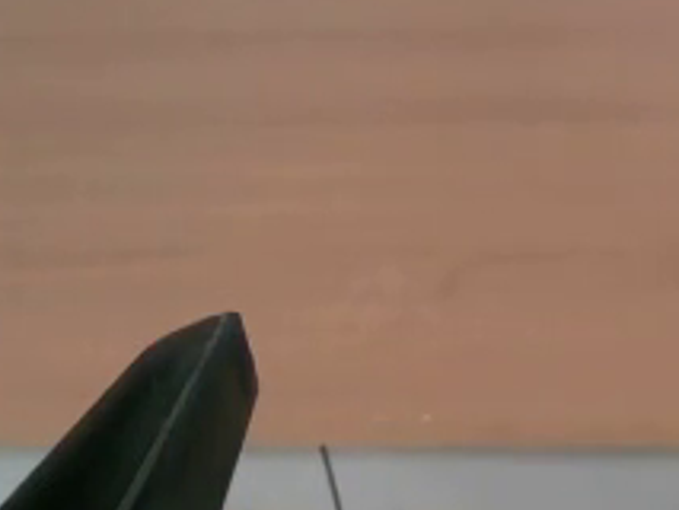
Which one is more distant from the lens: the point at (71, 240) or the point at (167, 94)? the point at (167, 94)
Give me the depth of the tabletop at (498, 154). 568 millimetres
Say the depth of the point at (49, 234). 554 millimetres
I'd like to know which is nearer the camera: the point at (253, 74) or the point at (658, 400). the point at (658, 400)
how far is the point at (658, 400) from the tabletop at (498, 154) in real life 208 millimetres
